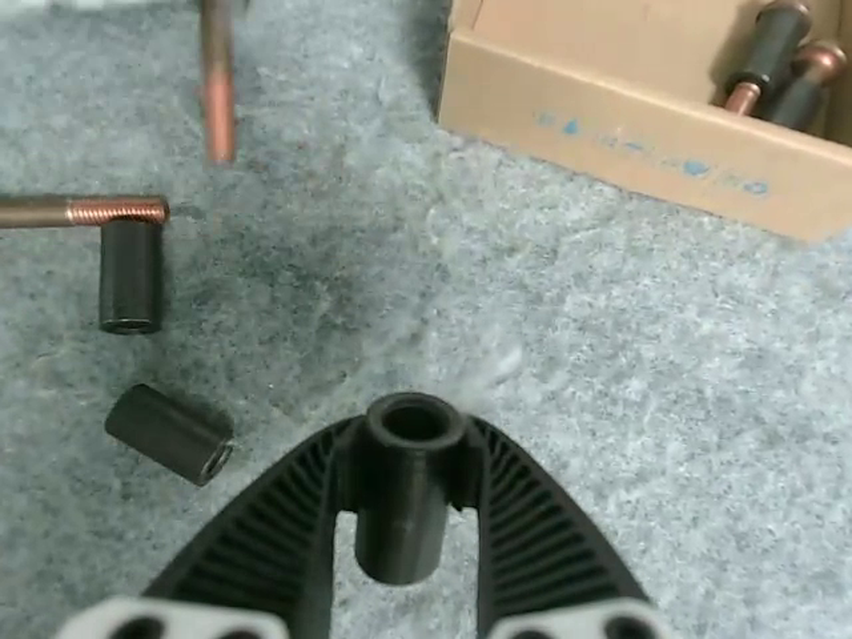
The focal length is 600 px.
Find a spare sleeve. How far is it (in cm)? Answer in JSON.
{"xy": [169, 431], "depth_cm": 18.2}
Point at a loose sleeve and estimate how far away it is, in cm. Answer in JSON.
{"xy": [132, 277], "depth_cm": 19.2}
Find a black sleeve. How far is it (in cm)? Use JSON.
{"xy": [404, 511], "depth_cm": 11.6}
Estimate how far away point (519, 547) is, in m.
0.091
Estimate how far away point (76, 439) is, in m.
0.190
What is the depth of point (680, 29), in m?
0.248
